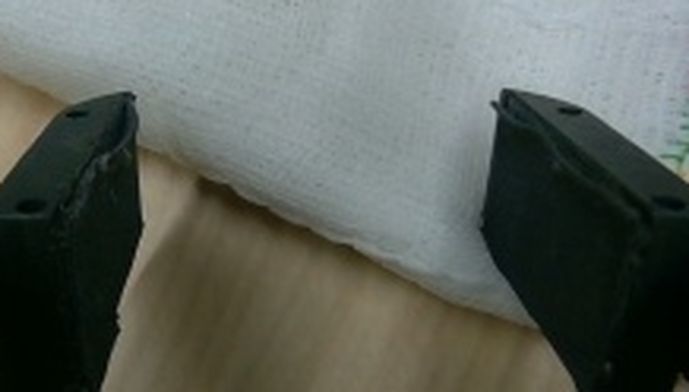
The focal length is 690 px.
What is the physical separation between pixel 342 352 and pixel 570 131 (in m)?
0.048

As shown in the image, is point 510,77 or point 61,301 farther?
point 510,77

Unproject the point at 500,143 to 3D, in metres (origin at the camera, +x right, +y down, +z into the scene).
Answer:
(0.020, -0.007, 0.092)

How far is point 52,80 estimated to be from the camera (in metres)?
0.104

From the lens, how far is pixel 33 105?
0.388ft

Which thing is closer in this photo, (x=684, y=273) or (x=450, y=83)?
(x=684, y=273)

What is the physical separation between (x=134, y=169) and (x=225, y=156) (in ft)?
0.051

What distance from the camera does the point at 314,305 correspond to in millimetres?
109

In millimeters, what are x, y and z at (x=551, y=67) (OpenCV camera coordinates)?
(31, -20, 108)

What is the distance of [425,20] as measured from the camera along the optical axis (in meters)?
0.109

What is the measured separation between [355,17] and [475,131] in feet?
0.083

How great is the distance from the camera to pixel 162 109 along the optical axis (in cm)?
10.1

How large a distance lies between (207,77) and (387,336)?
48 millimetres

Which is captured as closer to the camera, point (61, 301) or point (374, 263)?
point (61, 301)

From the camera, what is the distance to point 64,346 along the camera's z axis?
6.9cm

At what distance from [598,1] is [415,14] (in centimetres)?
3.0

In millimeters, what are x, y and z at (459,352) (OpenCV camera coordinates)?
(17, 23, 107)

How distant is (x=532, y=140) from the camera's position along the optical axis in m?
0.085

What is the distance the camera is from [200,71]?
102 mm

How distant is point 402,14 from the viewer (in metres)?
0.108
